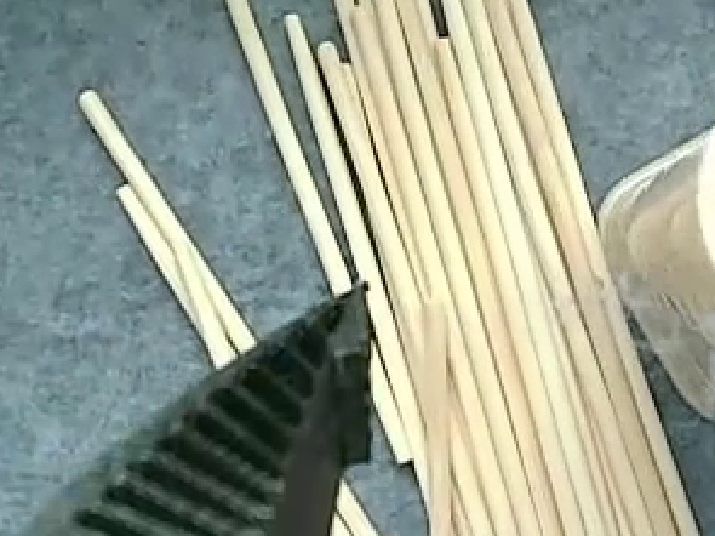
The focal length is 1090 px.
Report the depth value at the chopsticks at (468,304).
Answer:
Approx. 28.5 cm.
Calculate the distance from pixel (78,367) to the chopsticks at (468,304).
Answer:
Approx. 10.8 cm.
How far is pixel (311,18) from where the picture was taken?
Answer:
Approx. 29.8 cm.
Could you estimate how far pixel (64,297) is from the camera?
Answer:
Approx. 30.8 cm.
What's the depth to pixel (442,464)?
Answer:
Approx. 28.5 cm.
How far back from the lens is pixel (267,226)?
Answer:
Approx. 30.1 cm.
